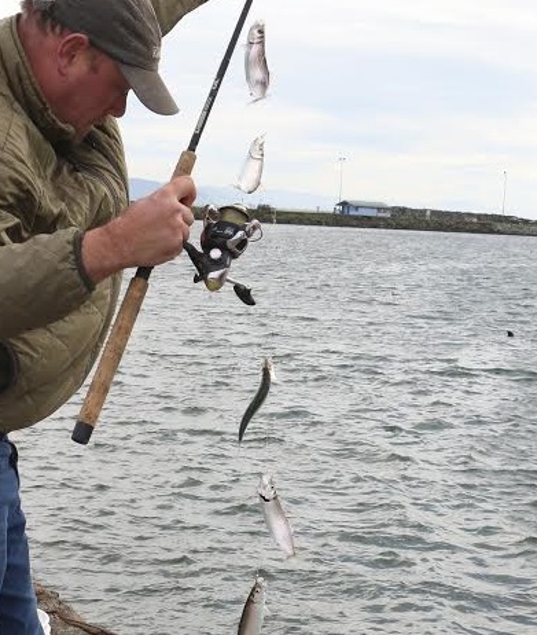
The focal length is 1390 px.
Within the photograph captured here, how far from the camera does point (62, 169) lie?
9.81 feet

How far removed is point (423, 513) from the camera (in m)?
14.0

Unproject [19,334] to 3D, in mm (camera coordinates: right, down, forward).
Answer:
(-480, 32, 2668)

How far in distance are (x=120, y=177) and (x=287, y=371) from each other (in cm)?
2174

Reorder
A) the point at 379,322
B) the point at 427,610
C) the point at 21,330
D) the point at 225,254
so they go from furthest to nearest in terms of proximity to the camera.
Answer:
the point at 379,322 > the point at 427,610 > the point at 225,254 > the point at 21,330

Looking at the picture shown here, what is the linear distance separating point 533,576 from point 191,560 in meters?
2.97

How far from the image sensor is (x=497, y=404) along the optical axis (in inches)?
894

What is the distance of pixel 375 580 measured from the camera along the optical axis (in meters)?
11.4

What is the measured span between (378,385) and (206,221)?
68.6 ft

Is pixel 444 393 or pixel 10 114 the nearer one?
pixel 10 114

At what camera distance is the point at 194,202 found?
2799 millimetres

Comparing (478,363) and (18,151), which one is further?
(478,363)

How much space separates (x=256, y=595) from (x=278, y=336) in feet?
94.8

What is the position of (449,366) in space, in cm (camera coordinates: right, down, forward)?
(361, 98, 2799)

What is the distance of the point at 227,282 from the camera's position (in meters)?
3.12

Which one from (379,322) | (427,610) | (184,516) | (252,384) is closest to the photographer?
(427,610)

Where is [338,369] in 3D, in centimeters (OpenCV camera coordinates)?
(131, 97, 2611)

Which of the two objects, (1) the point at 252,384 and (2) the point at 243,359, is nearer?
(1) the point at 252,384

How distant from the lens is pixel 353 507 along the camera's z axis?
14.0 m

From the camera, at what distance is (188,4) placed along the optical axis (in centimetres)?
389

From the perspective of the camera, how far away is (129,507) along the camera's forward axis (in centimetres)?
1349

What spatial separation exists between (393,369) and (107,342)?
23.8 metres

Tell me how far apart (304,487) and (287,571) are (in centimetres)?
347
